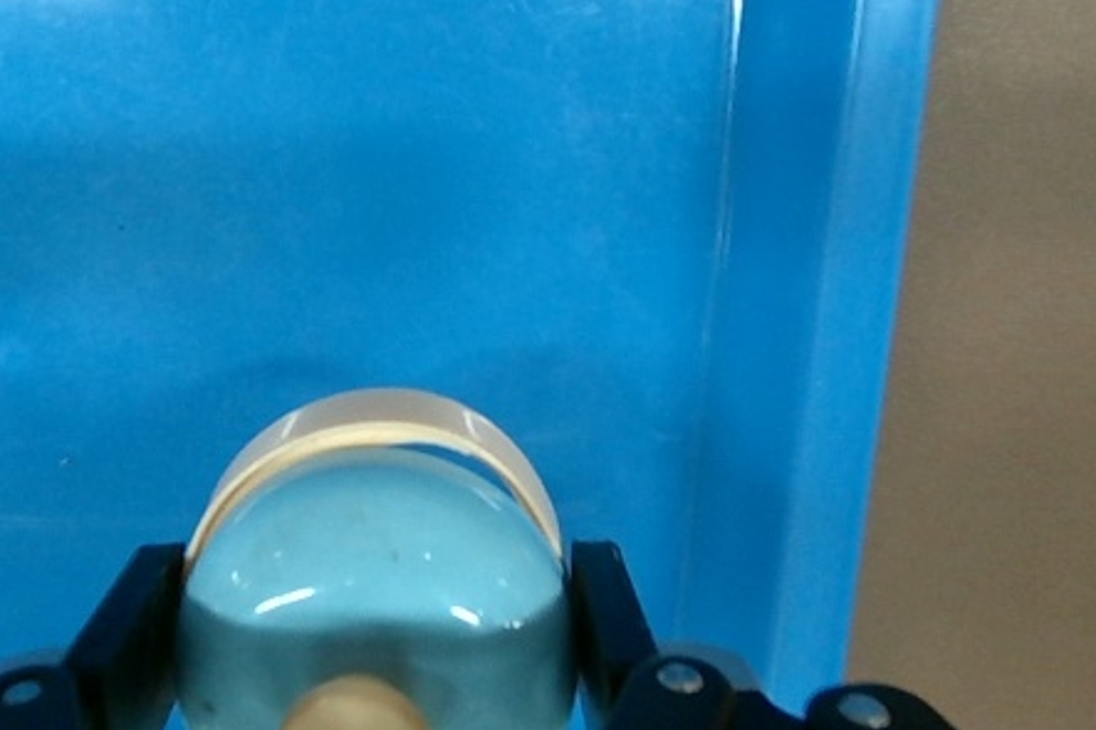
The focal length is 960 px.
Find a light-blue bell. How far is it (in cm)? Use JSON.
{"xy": [379, 624], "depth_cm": 12.1}
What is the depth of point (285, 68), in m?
0.184
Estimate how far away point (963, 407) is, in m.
0.198
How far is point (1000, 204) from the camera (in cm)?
19.0
